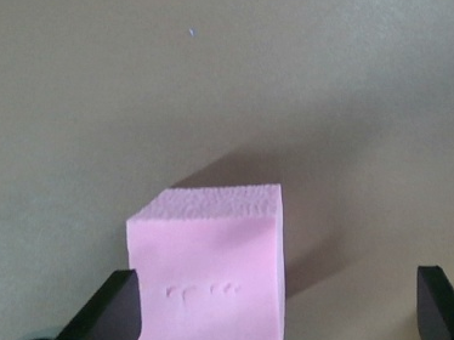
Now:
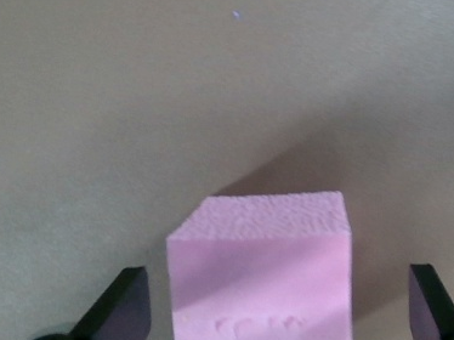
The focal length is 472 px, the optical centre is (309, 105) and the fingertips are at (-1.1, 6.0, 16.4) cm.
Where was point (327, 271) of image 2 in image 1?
[259, 246]
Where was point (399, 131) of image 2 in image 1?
[331, 133]
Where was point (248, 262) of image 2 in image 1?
[194, 240]
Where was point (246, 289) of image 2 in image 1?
[192, 262]
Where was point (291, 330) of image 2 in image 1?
[229, 295]
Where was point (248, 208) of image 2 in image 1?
[198, 197]
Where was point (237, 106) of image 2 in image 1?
[191, 111]
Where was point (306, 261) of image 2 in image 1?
[242, 238]
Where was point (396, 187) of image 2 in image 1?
[328, 180]
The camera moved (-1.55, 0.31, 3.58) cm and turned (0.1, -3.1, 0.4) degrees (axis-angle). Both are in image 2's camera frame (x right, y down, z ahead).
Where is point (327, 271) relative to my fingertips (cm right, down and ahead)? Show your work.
Match in image 1: (259, 246)
Lens distortion: small
With the camera's turn undone = (259, 246) rotated by (-0.1, 3.1, -0.4) degrees = (286, 247)
Shift in x = 286 - 327 = -41 px
Pixels from centre = 286 - 309 = -23 px
Depth = (focal length × move right - pixels from centre × move ahead) / shift = (472 × (-1.55) - (-23) × 3.58) / (-41) = (-731.6 - (-82.34)) / (-41) = -649.26 / (-41) = 15.8 cm
Right of the camera = (x - centre x) × depth / focal length = (327 - 309) × 15.8 / 472 = 0.6 cm
Down from the camera = (y - centre y) × depth / focal length = (271 - 105) × 15.8 / 472 = 5.6 cm
Offset = (right, down, depth) - fingertips = (0.6, 5.6, 15.8) - (-1.1, 6.0, 16.4) = (1.7, -0.4, -0.6) cm
Between the fingers? yes
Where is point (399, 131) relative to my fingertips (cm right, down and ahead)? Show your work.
Match in image 1: (331, 133)
Lens distortion: small
With the camera's turn undone = (331, 133) rotated by (-0.1, 3.1, -0.4) degrees = (357, 134)
Shift in x = 357 - 399 = -42 px
Pixels from centre = 357 - 309 = 48 px
Depth = (focal length × move right - pixels from centre × move ahead) / shift = (472 × (-1.55) - 48 × 3.58) / (-42) = (-731.6 - 171.84) / (-42) = -903.44 / (-42) = 21.5 cm
Right of the camera = (x - centre x) × depth / focal length = (399 - 309) × 21.5 / 472 = 4.1 cm
Down from the camera = (y - centre y) × depth / focal length = (131 - 105) × 21.5 / 472 = 1.2 cm
Offset = (right, down, depth) - fingertips = (4.1, 1.2, 21.5) - (-1.1, 6.0, 16.4) = (5.2, -4.8, 5.1) cm
Between the fingers? no
